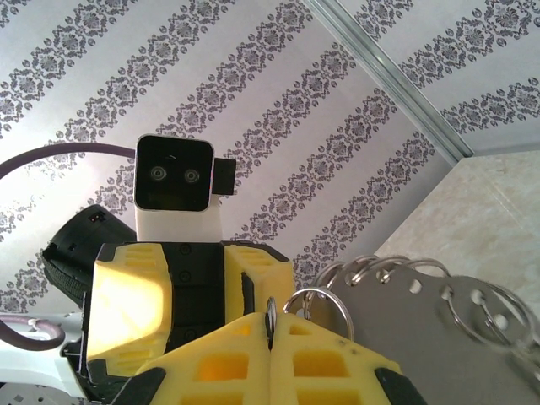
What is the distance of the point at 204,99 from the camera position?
69.3 centimetres

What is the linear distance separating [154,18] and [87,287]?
2.052 ft

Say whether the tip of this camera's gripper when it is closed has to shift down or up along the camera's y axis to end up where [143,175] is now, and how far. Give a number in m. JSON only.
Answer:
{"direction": "up", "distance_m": 0.053}

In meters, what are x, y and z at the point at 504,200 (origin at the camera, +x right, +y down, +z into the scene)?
(0.357, -0.009, 0.502)

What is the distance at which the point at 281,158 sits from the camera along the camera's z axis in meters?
0.719

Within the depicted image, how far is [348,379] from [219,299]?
134mm

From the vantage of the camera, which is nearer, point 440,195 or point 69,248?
point 69,248

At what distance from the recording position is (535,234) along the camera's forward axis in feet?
1.343

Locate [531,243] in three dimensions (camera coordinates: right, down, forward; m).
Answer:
(0.322, 0.046, 0.405)

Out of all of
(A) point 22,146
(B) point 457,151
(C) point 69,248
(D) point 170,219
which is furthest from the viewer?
(B) point 457,151

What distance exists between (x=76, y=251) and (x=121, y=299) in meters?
0.149

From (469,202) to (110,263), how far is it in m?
0.602

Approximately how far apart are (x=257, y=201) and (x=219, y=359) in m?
0.650

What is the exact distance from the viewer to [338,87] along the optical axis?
721mm

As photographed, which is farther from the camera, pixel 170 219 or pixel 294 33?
pixel 294 33

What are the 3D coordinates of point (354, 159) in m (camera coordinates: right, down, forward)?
(0.188, -0.104, 0.736)

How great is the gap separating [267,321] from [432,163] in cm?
77.7

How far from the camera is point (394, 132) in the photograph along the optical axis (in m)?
0.741

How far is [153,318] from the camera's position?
10.2 cm

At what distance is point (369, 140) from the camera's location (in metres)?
0.737

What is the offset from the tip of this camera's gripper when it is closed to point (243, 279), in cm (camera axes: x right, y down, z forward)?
(-1.1, -0.6, 3.9)

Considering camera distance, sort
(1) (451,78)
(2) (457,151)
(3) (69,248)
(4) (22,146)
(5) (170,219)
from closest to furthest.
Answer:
(5) (170,219) < (3) (69,248) < (1) (451,78) < (4) (22,146) < (2) (457,151)

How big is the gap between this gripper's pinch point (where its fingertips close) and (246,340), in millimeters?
20

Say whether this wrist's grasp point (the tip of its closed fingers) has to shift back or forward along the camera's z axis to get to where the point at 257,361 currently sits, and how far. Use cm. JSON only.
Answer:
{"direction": "back", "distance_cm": 2.7}

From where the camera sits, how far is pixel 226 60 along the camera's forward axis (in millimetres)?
692

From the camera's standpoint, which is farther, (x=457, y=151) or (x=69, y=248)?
(x=457, y=151)

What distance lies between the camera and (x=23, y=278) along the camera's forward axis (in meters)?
0.682
